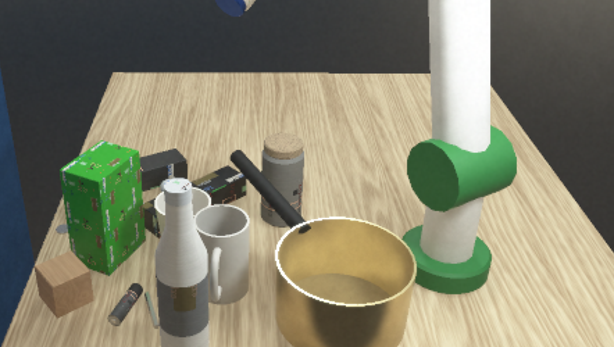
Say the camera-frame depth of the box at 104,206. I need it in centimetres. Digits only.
90.2
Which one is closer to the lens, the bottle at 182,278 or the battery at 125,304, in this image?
bottle
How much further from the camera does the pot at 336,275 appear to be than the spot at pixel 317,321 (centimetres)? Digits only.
16.1
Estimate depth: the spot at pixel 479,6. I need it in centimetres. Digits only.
83.3
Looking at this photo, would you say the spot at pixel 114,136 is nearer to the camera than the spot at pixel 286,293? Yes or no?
no
